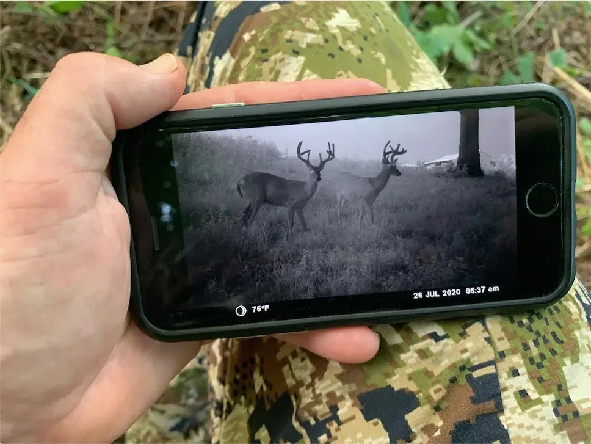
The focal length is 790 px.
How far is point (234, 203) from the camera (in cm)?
25.4
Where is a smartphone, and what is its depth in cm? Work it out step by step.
Position in the image: (349, 212)
Edge pixels: (133, 230), (572, 190)
Span in the image = √((572 - 133)² + (230 - 190)²) = 441 px
Actual span ≈ 14.2 cm
Distance = focal length × actual span / span in the image = 790 × 14.2 / 441 = 25.4 cm
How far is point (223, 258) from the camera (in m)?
0.256
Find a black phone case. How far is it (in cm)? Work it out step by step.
Position in the image: (334, 109)
Edge pixels: (132, 233), (576, 167)
Span in the image = √((576 - 132)² + (233 - 167)²) = 449 px
Actual span ≈ 14.2 cm
Distance = focal length × actual span / span in the image = 790 × 14.2 / 449 = 25.0 cm
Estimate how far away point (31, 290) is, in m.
0.228
